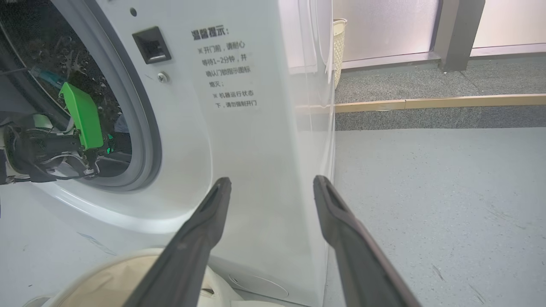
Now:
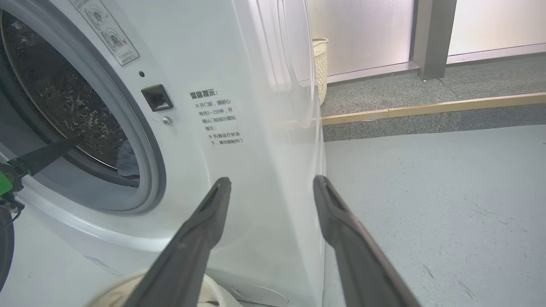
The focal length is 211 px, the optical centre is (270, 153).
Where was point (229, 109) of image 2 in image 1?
[242, 56]
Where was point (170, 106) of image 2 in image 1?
[168, 57]
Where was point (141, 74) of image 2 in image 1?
[133, 12]
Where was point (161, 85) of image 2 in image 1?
[157, 27]
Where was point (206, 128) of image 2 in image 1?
[211, 83]
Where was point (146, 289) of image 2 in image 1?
on the gripper
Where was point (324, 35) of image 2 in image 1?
[343, 15]
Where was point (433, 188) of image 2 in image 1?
[448, 185]
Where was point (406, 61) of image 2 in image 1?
[426, 51]
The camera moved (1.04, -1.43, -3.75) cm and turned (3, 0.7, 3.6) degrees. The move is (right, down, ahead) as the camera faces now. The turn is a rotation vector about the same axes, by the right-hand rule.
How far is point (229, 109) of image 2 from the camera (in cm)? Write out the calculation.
Same point in image 1: (242, 56)
Lens distortion: small
Without the rotation = (242, 56) rotated by (-3, -0.7, -3.6) degrees = (234, 71)
Shift in y = 71 - 109 = -38 px
Pixels from centre = 71 - 153 = -82 px
Depth = (focal length * move down - pixels from centre * move ahead) / shift = (211 * (-1.43) - (-82) * (-3.75)) / (-38) = (-301.73 - 307.5) / (-38) = -609.23 / (-38) = 16.0 cm
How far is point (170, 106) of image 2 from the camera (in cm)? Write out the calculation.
Same point in image 1: (168, 57)
Lens distortion: small
Without the rotation = (168, 57) rotated by (-3, -0.7, -3.6) degrees = (162, 76)
Shift in y = 76 - 106 = -30 px
Pixels from centre = 76 - 153 = -77 px
Depth = (focal length * move down - pixels from centre * move ahead) / shift = (211 * (-1.43) - (-77) * (-3.75)) / (-30) = (-301.73 - 288.75) / (-30) = -590.48 / (-30) = 19.7 cm
